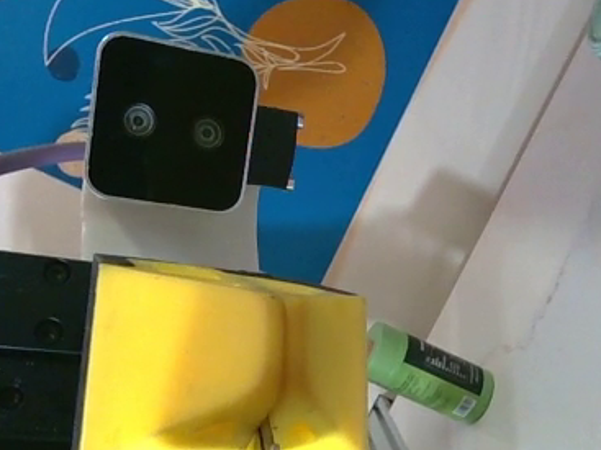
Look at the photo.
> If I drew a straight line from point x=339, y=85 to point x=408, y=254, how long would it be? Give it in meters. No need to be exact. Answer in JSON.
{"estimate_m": 0.21}
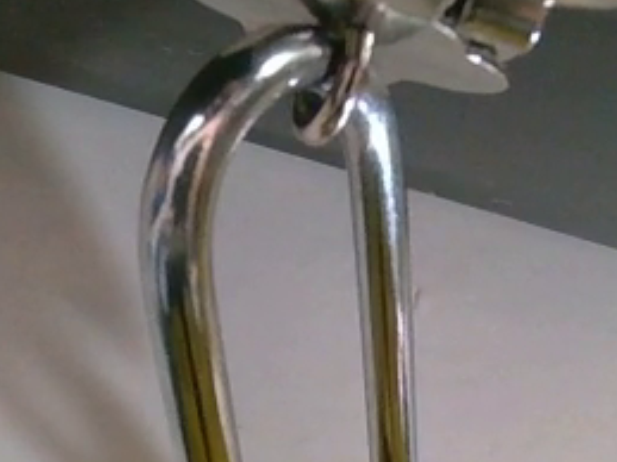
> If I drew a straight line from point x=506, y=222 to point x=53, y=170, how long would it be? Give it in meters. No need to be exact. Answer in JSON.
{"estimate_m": 0.06}
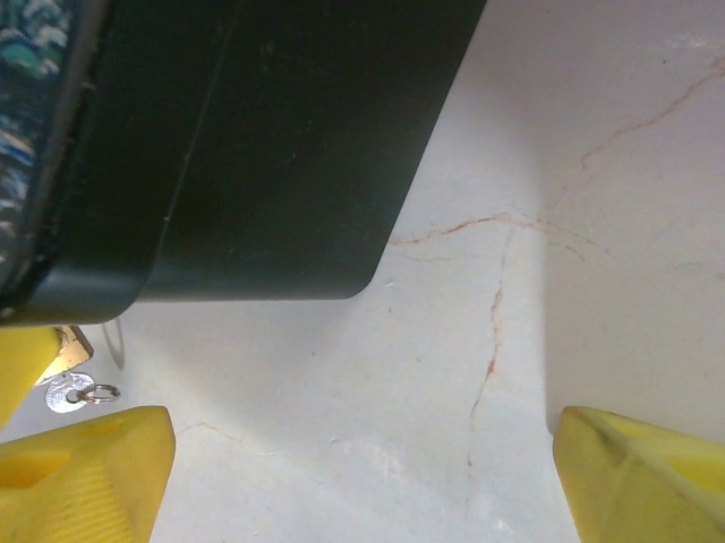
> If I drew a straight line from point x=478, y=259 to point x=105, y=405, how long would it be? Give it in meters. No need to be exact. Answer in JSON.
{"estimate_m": 0.17}
